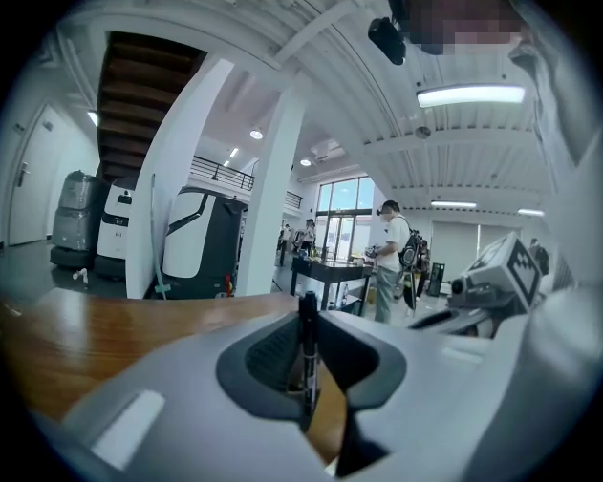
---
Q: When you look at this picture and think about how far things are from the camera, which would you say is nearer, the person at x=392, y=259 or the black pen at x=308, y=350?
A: black pen
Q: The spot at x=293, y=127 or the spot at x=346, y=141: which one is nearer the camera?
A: spot at x=293, y=127
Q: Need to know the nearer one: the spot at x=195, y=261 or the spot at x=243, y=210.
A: spot at x=195, y=261
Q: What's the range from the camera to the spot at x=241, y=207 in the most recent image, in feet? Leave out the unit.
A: 4.3
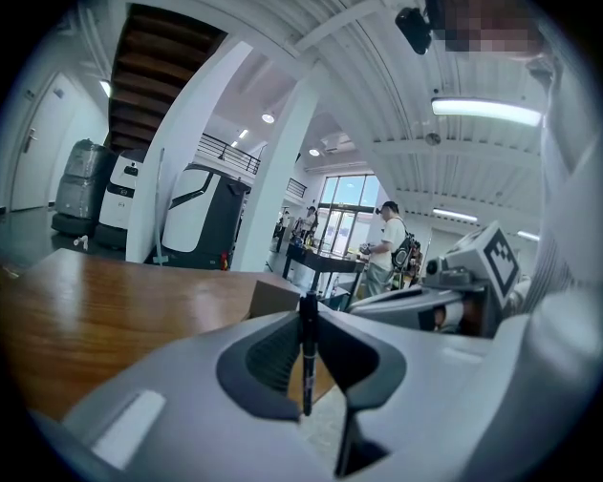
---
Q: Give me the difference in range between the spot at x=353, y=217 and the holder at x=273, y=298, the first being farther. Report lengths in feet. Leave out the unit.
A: 19.0
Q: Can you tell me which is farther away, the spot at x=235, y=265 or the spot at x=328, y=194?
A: spot at x=328, y=194
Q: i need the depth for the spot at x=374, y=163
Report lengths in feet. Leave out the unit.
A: 7.6
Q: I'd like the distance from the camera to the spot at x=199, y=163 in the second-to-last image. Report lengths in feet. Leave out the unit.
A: 15.6
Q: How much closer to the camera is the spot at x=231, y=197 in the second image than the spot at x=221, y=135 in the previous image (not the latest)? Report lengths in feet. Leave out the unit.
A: 11.2
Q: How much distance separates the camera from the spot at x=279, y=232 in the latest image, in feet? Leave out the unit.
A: 15.1
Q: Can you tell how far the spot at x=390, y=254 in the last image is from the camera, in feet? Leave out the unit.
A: 4.6
